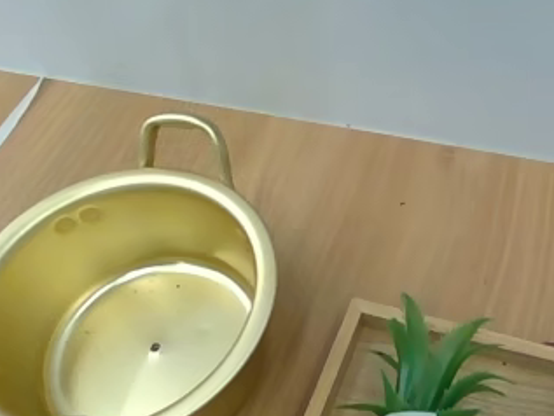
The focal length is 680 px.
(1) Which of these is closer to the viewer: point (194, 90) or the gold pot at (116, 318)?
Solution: the gold pot at (116, 318)
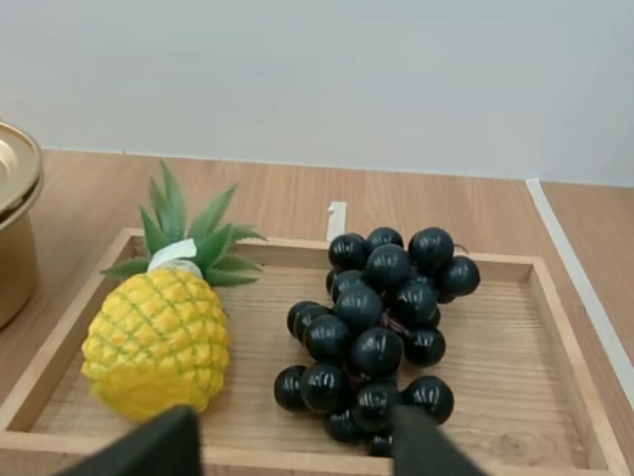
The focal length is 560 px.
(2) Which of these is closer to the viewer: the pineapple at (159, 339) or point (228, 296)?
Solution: the pineapple at (159, 339)
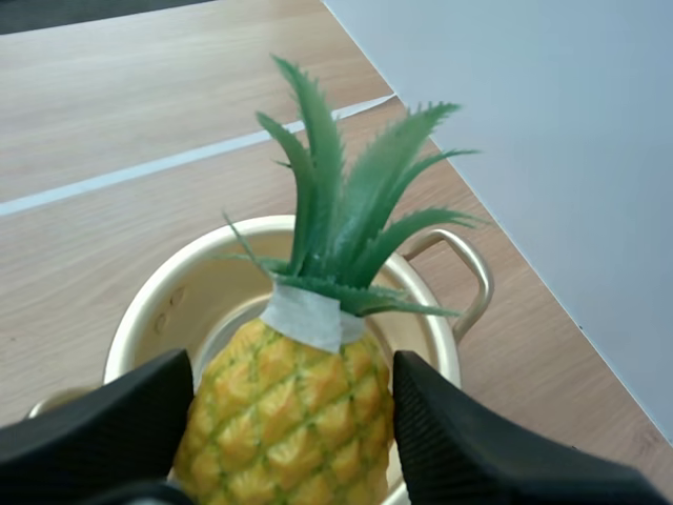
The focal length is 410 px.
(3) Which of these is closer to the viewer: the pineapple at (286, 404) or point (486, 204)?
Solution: the pineapple at (286, 404)
